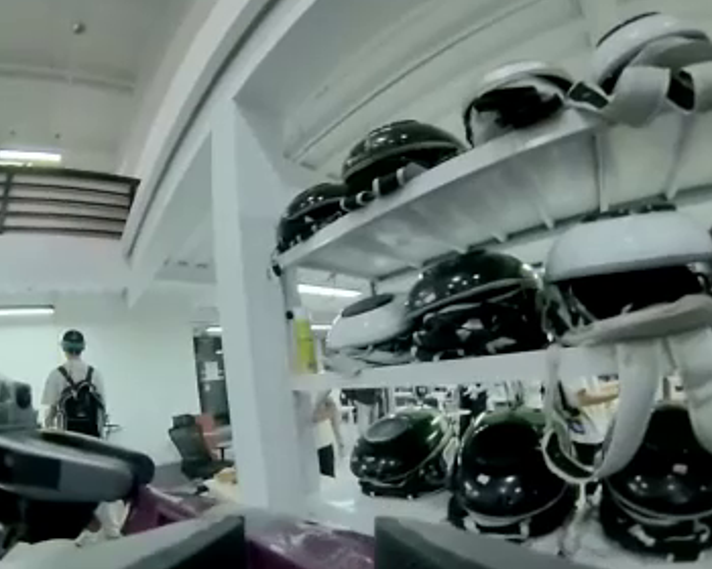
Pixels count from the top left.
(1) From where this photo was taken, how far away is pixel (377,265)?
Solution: 1280 millimetres
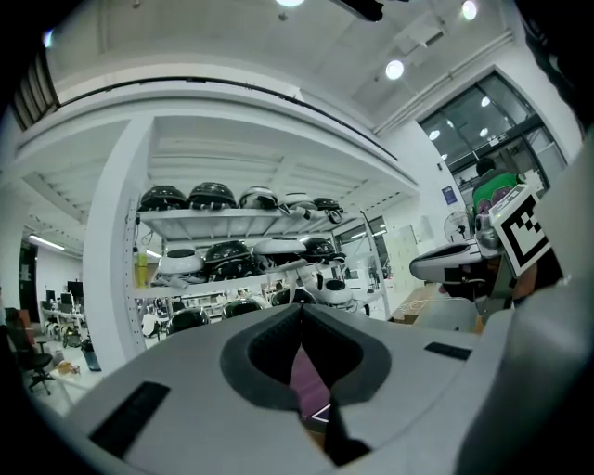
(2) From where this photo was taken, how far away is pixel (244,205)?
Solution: 942 millimetres
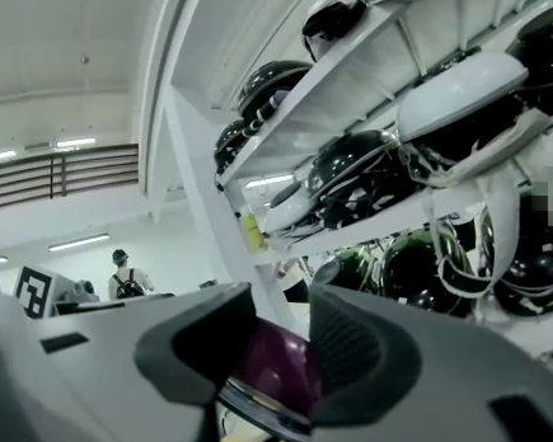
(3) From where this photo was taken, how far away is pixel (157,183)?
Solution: 2240 millimetres
